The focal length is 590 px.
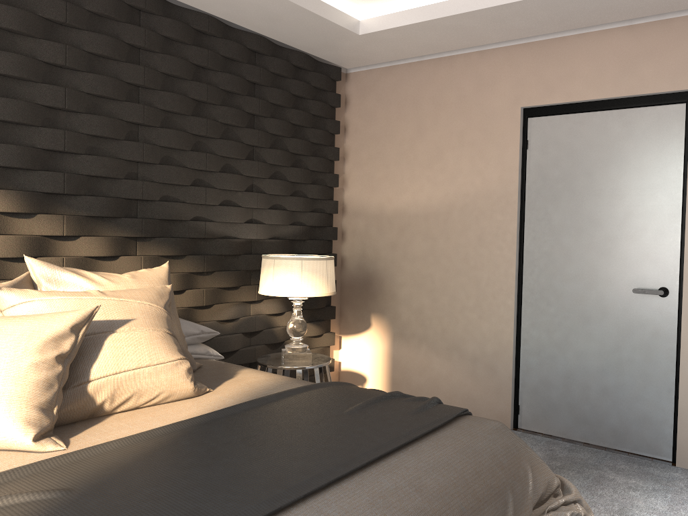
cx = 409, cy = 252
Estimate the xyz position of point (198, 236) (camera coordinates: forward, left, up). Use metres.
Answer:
(3.43, 1.22, 0.09)

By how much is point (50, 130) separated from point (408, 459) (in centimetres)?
226

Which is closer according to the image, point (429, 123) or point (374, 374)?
point (429, 123)

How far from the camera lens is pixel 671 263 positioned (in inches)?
132

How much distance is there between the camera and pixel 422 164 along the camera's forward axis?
166 inches

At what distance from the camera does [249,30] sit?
12.5 ft

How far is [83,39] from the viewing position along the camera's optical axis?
2.85 meters

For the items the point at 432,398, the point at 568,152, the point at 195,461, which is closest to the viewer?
the point at 195,461

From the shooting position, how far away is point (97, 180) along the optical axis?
2948 mm

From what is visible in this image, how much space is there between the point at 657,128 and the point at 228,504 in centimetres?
303

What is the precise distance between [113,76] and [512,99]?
7.63 ft

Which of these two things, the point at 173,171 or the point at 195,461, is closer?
the point at 195,461

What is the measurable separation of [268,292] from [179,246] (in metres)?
0.55

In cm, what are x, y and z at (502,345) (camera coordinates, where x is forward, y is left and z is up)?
(388, -62, -61)

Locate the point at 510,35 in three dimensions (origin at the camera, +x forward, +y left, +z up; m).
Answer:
(3.65, -0.63, 1.34)

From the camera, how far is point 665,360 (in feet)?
11.1

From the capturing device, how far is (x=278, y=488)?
4.70 feet

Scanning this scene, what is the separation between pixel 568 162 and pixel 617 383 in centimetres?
138

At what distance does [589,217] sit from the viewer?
3612 millimetres

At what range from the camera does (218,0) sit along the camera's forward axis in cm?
323

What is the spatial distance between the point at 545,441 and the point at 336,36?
9.38 ft

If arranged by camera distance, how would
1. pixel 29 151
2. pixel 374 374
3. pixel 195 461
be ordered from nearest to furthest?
1. pixel 195 461
2. pixel 29 151
3. pixel 374 374

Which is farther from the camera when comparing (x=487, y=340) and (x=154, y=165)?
(x=487, y=340)
